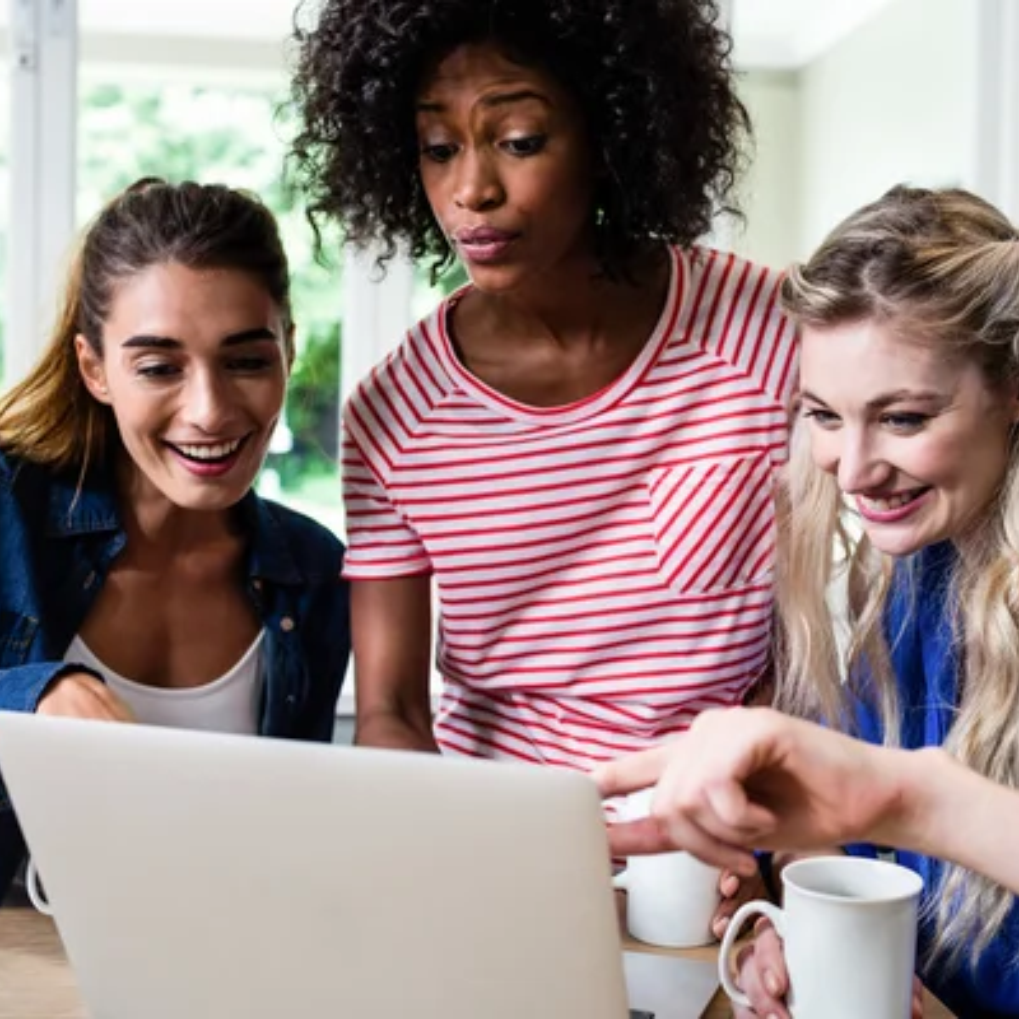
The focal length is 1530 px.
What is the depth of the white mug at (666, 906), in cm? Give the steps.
Opposite edges: (613, 882), (719, 882)
True span ≈ 7.7 cm
Span in pixels = 719 − 613 = 106 px
Depth = focal length × true span / span in pixels = 1530 × 7.7 / 106 = 111.1 cm
